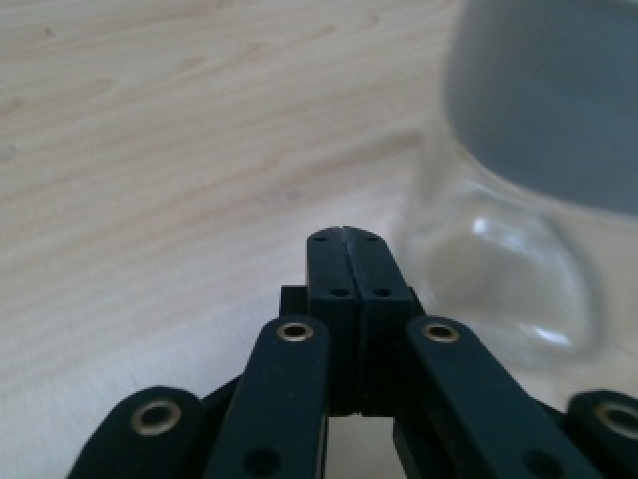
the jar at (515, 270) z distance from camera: 16 centimeters
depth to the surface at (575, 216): 17 centimeters
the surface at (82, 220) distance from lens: 16 centimeters
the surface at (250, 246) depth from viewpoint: 16 centimeters
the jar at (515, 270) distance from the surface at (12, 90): 24 centimeters
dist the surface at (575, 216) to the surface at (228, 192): 14 centimeters
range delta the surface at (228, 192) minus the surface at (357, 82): -5 centimeters
